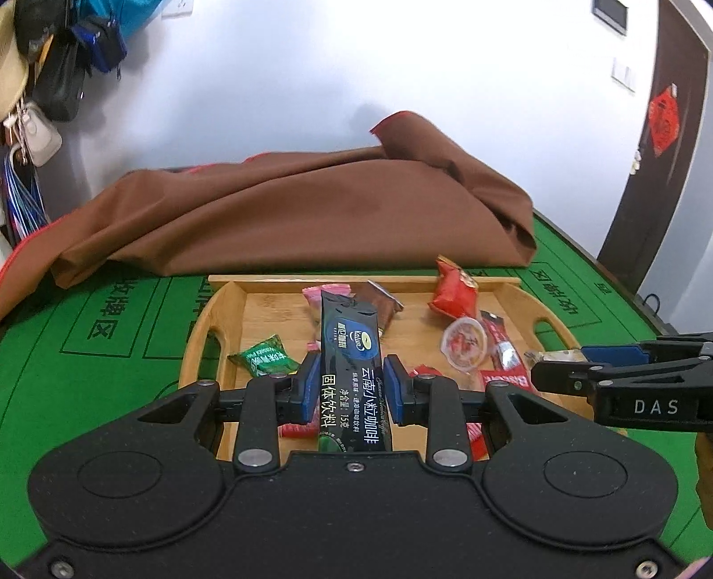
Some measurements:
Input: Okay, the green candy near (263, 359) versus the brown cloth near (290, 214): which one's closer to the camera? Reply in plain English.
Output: Measured from the camera, the closer of the green candy near (263, 359) and the brown cloth near (290, 214) is the green candy.
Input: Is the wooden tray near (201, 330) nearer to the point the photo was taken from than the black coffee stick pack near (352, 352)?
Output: no
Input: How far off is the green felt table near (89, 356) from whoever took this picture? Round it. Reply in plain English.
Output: The camera is separated from the green felt table near (89, 356) by 0.25 m.
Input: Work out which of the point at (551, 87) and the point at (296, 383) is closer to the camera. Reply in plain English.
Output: Checking the point at (551, 87) against the point at (296, 383), the one with less depth is the point at (296, 383).
